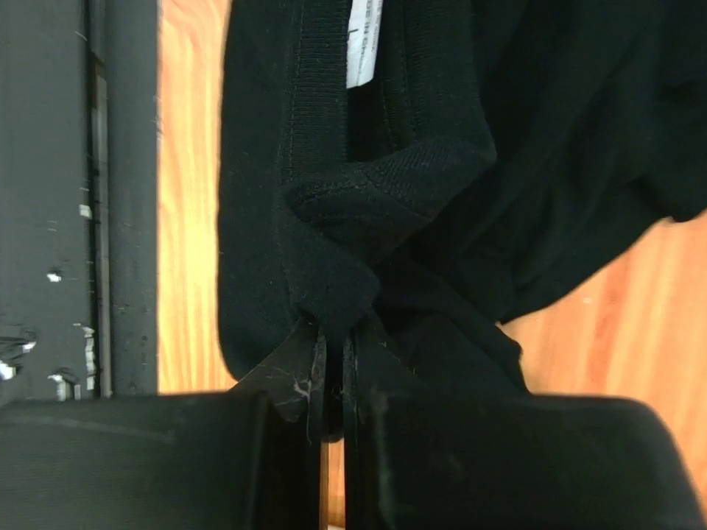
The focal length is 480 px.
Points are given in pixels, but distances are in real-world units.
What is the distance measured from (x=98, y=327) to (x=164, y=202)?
0.089 metres

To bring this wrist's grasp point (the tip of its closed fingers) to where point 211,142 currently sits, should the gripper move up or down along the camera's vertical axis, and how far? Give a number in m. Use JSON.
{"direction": "up", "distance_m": 0.084}

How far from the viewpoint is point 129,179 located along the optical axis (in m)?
0.264

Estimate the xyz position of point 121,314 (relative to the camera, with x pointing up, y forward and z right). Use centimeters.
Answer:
(-3.0, 28.3, -14.1)

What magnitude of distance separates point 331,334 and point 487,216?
168 millimetres

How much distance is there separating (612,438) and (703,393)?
1.113 ft

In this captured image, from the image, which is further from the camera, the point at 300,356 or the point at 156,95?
the point at 156,95

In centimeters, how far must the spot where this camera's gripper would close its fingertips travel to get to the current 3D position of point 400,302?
10.2

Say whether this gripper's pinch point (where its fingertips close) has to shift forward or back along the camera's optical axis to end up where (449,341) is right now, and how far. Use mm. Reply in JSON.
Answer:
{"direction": "forward", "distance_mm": 107}

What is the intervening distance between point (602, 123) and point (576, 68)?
0.108 feet

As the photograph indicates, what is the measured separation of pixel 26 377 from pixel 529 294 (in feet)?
1.001

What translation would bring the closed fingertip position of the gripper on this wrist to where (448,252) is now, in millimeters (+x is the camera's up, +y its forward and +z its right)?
(23, 110, 56)

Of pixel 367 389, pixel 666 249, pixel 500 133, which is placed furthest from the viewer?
pixel 666 249

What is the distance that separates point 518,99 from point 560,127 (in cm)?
2.6

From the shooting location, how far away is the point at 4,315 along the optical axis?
10.69 inches

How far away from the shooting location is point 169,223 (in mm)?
266

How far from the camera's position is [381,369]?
3.64 inches

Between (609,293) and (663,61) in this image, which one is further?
(609,293)

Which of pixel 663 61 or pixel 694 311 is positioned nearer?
pixel 663 61

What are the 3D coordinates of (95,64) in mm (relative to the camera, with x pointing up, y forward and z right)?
(108, 248, -138)

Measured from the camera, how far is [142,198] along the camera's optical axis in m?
0.266

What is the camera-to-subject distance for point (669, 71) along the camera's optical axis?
0.248 m

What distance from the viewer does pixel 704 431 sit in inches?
11.99

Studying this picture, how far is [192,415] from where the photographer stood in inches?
1.32

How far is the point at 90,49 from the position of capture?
24.6 centimetres

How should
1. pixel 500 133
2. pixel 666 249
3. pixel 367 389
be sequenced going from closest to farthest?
pixel 367 389
pixel 500 133
pixel 666 249

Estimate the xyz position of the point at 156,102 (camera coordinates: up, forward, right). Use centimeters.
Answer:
(8.8, 25.4, -10.7)
